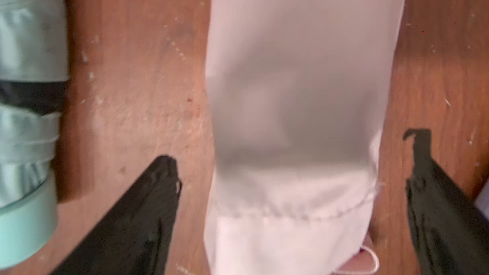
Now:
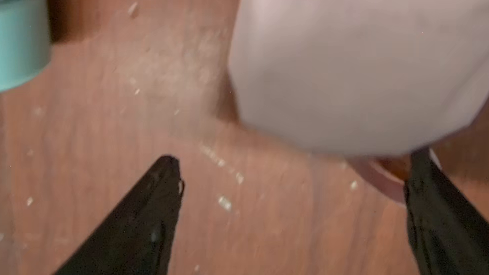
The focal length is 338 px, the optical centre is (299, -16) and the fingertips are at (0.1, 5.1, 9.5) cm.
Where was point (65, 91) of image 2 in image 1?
[66, 239]
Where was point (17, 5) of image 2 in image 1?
[38, 193]
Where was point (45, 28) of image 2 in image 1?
[56, 200]
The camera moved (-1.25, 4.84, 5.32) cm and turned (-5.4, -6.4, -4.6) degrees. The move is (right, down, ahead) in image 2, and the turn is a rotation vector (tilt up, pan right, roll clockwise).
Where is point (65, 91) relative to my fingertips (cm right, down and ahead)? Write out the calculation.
Match in image 1: (66, 239)
Lens distortion: small, but non-square pixels can throw off triangulation
Depth ≈ 11.8 cm
Right of the camera ≈ -8.2 cm
Down from the camera ≈ 3.5 cm
Offset = (right, down, depth) − fingertips = (-8.2, 3.5, 11.8) − (0.1, 5.1, 9.5) = (-8.3, -1.6, 2.3) cm
Between the fingers? no
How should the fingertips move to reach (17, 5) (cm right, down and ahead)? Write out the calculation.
Match in image 1: (38, 193)
Lens distortion: small, but non-square pixels can throw off triangulation
Depth ≈ 9.1 cm
Right of the camera = (x − centre x) × depth / focal length = (17 − 299) × 9.1 / 338 = -7.6 cm
Down from the camera = (y − centre y) × depth / focal length = (5 − (-16)) × 9.1 / 338 = 0.6 cm
Offset = (right, down, depth) − fingertips = (-7.6, 0.6, 9.1) − (0.1, 5.1, 9.5) = (-7.7, -4.5, -0.4) cm
Between the fingers? no
